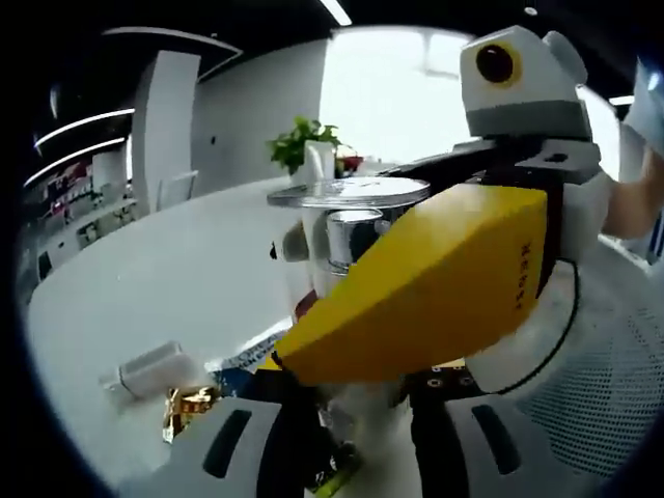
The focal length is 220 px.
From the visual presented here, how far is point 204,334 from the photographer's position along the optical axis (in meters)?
0.195

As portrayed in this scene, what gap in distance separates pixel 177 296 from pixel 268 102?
9.092 feet

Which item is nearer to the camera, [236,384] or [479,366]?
[236,384]

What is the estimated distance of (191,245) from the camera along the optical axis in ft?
1.302

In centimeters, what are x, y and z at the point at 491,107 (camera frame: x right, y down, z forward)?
(7.3, -7.8, 7.9)

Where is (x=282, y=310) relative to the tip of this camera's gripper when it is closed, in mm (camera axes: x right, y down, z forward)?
(-83, 16, 126)

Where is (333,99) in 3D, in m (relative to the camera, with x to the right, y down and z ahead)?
(-0.222, -1.724, 1.974)

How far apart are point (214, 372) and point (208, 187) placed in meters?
3.436

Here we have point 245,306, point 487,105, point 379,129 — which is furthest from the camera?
point 379,129

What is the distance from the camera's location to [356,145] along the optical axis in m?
2.170

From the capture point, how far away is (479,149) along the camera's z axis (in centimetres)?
8.9

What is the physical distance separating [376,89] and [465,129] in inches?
40.73

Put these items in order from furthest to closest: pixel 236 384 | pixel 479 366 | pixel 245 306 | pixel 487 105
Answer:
pixel 245 306
pixel 479 366
pixel 236 384
pixel 487 105

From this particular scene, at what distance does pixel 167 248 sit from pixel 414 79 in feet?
8.264

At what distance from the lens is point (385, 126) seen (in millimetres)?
2018

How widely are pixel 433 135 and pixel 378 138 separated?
0.588m

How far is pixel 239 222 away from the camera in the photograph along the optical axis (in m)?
0.543

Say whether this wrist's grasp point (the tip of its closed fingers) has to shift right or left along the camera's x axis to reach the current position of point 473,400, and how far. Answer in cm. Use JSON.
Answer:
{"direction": "right", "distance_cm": 4.3}

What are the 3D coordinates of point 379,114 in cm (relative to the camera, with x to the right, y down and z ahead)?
(26.9, -148.7, 197.2)

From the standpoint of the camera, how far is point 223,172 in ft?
8.309

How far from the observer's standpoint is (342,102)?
197.7cm

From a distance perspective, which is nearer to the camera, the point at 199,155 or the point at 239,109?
the point at 239,109

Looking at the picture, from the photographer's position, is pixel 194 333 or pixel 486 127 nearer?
pixel 486 127

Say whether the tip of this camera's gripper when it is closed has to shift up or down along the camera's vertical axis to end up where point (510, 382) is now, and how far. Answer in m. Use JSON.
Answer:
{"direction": "down", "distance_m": 0.079}

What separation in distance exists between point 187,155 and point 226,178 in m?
0.717

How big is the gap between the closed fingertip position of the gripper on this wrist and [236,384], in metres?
0.121

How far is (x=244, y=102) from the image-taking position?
2075 millimetres
